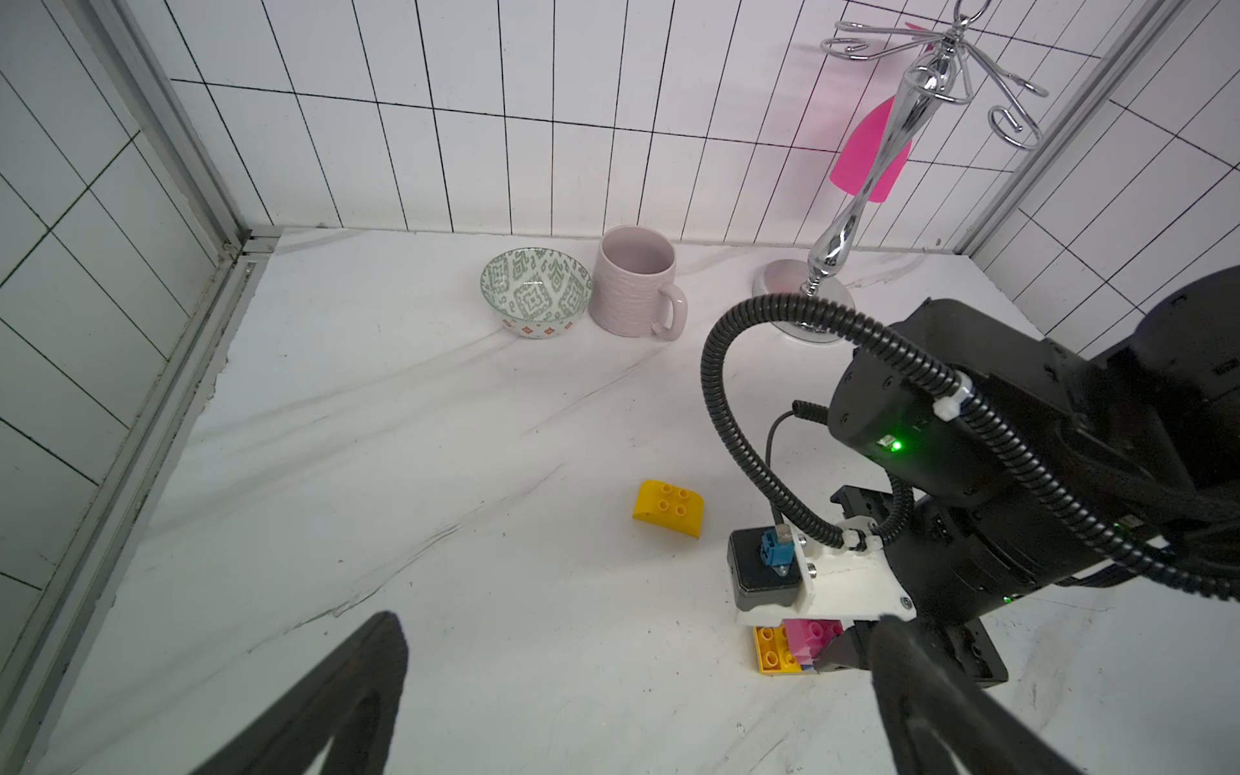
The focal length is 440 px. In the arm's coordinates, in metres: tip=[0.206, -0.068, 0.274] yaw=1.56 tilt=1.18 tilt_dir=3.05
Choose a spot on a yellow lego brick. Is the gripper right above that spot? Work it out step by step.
Yellow lego brick: pixel (669, 507)
Where the gripper would land: (560, 734)
Error right in the picture ≈ 0.076 m
Error up in the picture ≈ 0.151 m
Picture right, in the arm's axes = (cos(yaw), sin(yaw)) = (cos(1.56), sin(1.56)) = (0.011, 1.000)
Picture up, in the arm's axes = (-sin(yaw), cos(yaw)) = (-1.000, 0.011)
Move = error right × picture right + error up × picture up = 0.076 × (0.011, 1.000) + 0.151 × (-1.000, 0.011) = (-0.150, 0.078) m
New position = tip + move = (0.206, -0.068) + (-0.150, 0.078) = (0.056, 0.010) m
Distance to move = √((-0.150)² + 0.078²) = 0.169 m
Lined up (within 0.02 m)? 0.169 ≥ 0.02, so no
